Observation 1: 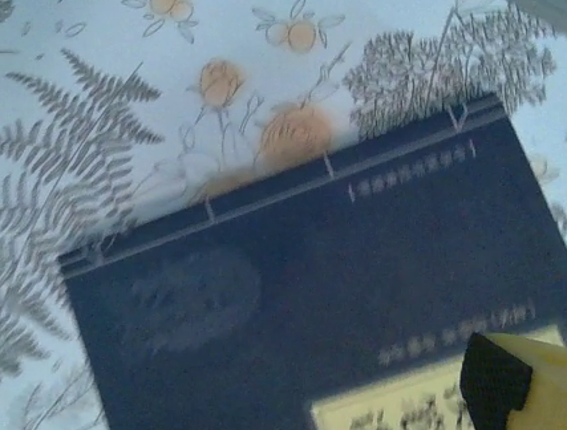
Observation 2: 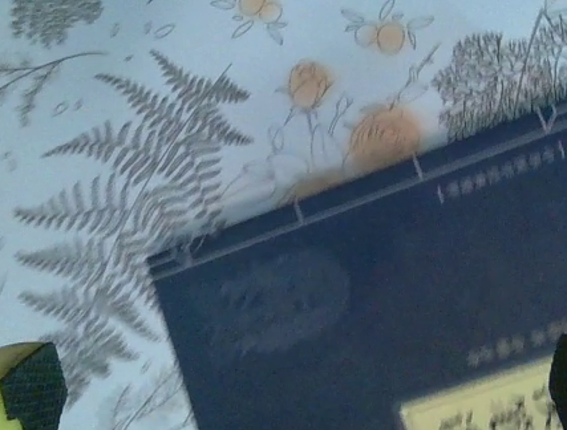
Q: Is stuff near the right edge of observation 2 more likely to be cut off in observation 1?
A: no
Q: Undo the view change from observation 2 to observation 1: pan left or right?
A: left
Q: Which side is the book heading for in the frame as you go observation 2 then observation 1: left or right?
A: left
